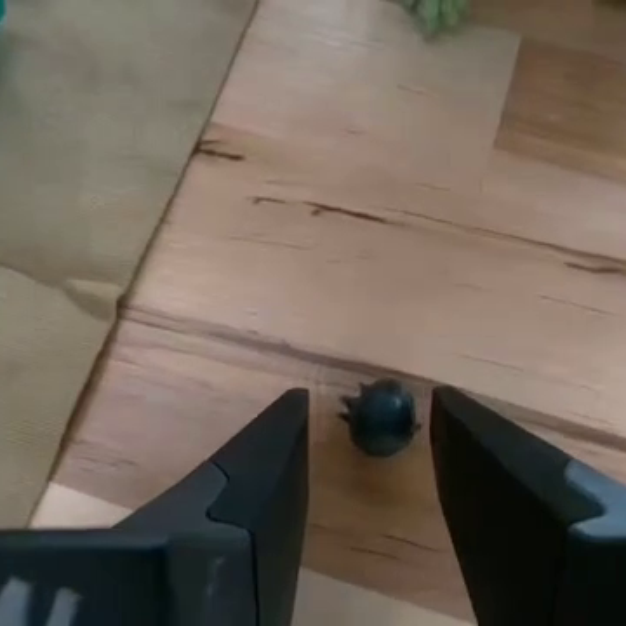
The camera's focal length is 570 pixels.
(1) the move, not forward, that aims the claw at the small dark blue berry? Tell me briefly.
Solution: About 0.1 cm right and 0.4 cm down.
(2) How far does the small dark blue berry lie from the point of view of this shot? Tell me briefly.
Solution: Depth: 11.4 cm.
